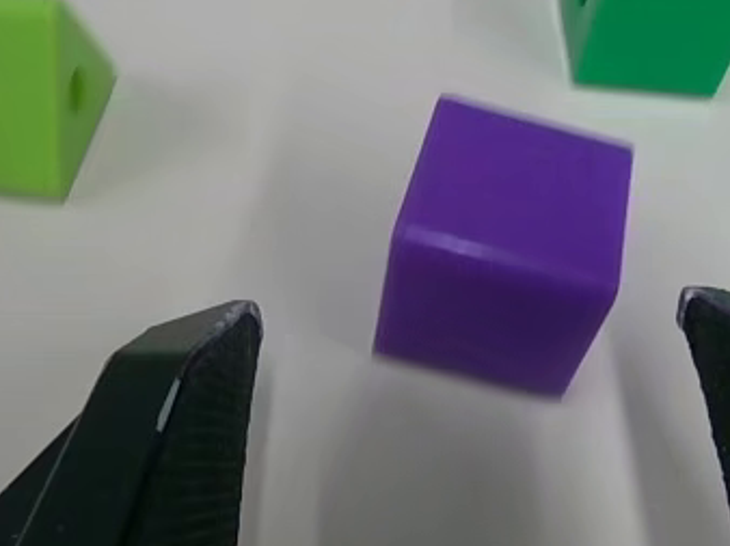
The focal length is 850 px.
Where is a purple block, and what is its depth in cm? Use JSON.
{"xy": [506, 244], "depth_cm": 11.1}
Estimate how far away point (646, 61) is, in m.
0.177
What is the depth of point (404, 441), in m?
0.123
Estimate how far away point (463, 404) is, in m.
0.128
